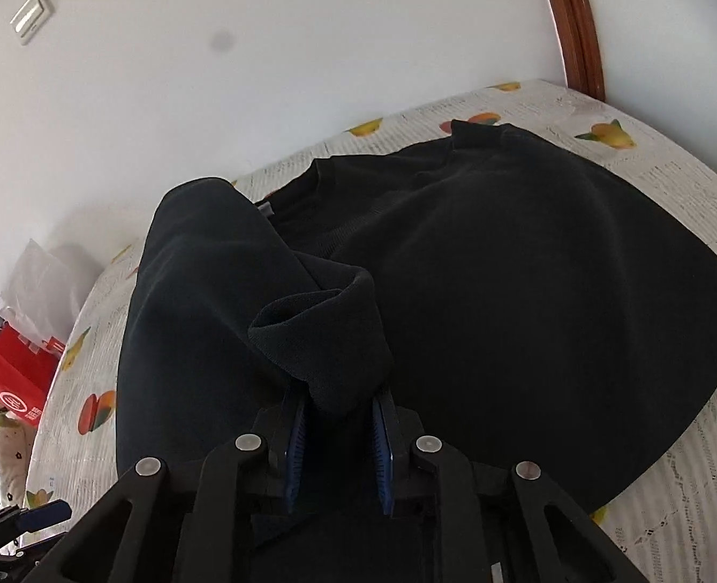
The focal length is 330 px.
Measured from the camera, the surface at (337,87) is 17.4 inches away.
The surface at (404,425) appears at a camera distance of 3.6 inches.
Between the surface at (251,93) and the surface at (340,13), the lens is nearest to the surface at (340,13).
The real-world distance between the surface at (280,440) and the surface at (127,191) is approximately 23.9 inches.
The surface at (127,191) is at a depth of 18.8 inches.
